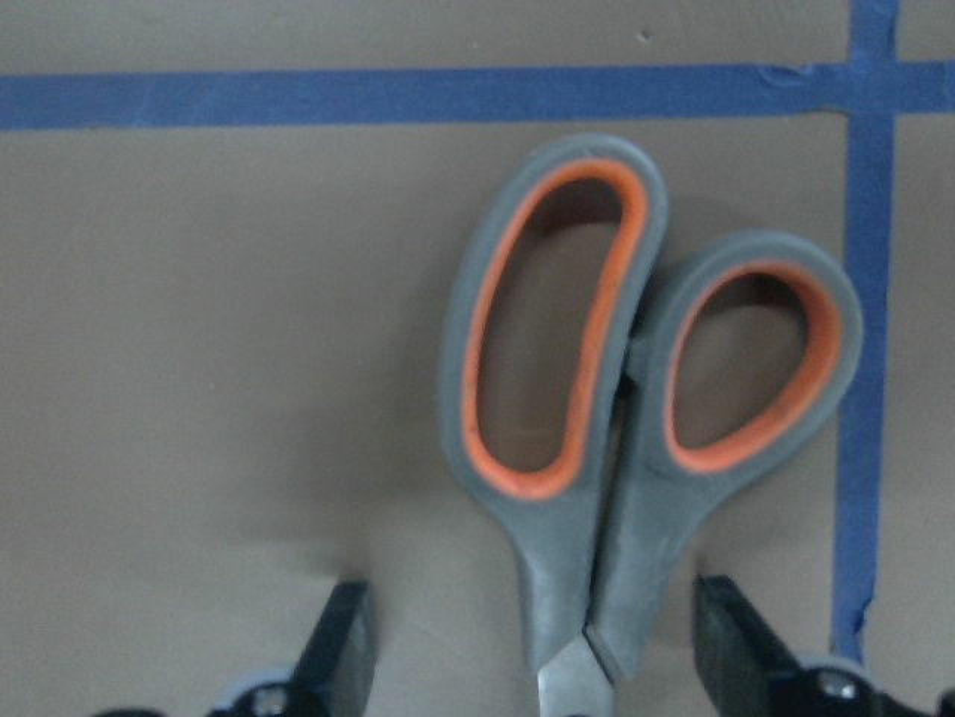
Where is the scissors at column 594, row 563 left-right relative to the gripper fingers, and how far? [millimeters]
right: 11

